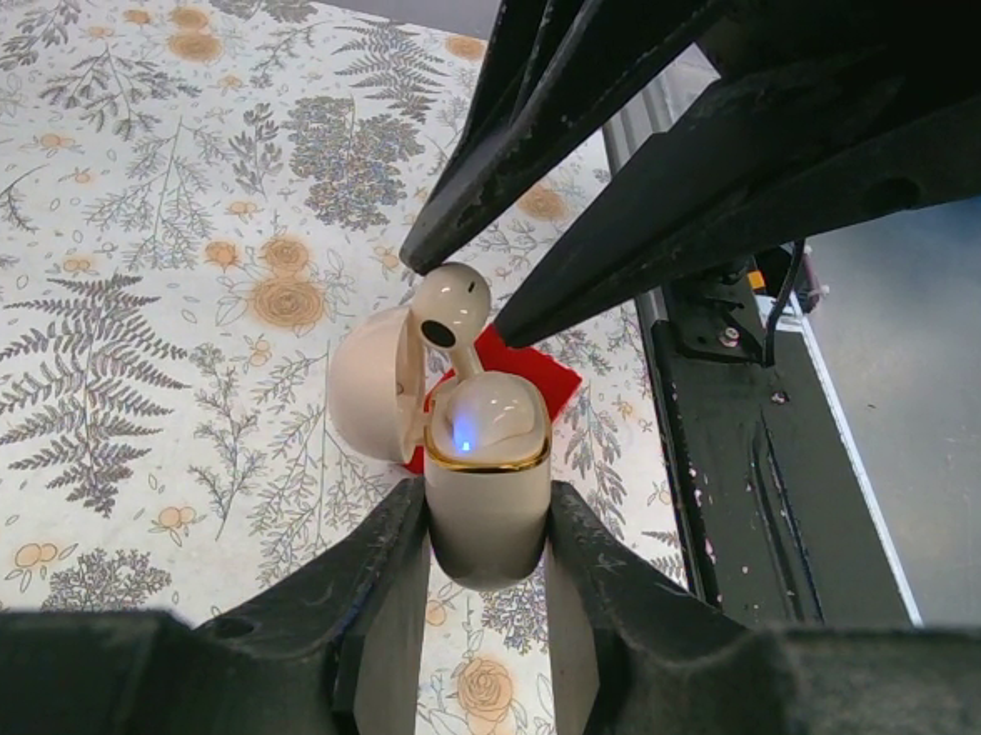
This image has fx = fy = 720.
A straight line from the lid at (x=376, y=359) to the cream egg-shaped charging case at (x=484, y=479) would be 2.6 cm long.
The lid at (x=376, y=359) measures 1.7 cm across.
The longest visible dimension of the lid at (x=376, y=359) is 2.5 cm.
